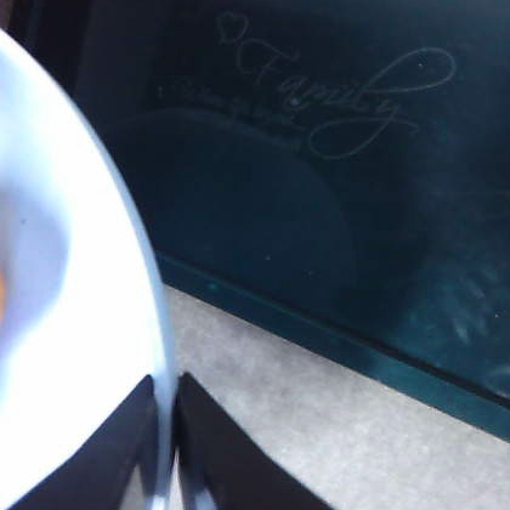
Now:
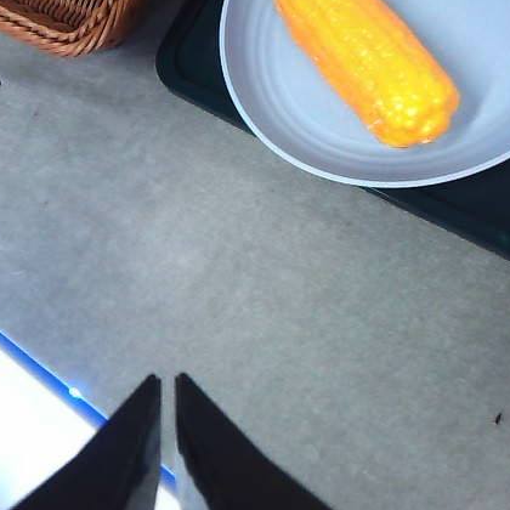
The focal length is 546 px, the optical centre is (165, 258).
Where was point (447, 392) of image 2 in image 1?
out of view
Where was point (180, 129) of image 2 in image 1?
hidden
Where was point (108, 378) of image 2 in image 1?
out of view
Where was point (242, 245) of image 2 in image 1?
hidden
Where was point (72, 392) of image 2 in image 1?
out of view
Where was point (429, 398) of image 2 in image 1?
out of view
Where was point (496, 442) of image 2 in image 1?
out of view
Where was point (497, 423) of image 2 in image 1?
out of view
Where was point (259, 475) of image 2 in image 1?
on the gripper
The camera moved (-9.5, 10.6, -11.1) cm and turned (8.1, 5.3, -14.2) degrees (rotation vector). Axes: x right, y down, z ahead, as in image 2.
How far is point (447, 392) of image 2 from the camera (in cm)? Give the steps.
Same point in image 1: out of view, so can't triangulate
Depth by eye ≈ 27.8 cm
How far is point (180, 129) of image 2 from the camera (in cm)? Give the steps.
Same point in image 1: hidden, so can't triangulate
Depth by eye ≈ 35.6 cm
